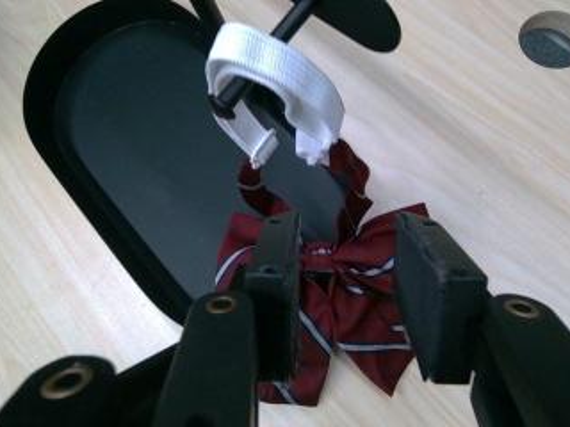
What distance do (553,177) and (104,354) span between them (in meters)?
0.330

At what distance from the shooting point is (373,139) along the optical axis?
0.910ft

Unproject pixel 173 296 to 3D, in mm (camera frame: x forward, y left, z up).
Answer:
(275, 77, -58)

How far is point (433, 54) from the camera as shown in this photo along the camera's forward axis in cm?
28.5

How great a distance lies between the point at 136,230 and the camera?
0.293 metres

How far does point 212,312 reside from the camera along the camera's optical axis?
0.226 feet

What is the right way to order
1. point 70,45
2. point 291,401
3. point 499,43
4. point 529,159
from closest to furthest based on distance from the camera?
point 291,401, point 529,159, point 499,43, point 70,45

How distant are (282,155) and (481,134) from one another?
5.60 inches

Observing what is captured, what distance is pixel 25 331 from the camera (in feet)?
0.956

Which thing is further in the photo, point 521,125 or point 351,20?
point 521,125

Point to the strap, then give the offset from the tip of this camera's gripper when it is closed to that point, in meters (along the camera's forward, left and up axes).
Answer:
[275,75], offset (-0.016, 0.018, 0.040)

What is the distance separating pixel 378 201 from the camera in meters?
0.266

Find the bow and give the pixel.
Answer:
(325, 294)

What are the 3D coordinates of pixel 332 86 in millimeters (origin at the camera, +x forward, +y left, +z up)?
(104, -13, 35)

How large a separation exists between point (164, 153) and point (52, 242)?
10.9cm

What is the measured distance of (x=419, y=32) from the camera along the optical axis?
0.291 m

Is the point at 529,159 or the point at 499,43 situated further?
the point at 499,43

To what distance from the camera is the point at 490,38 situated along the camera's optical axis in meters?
0.279

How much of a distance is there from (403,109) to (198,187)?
161 mm
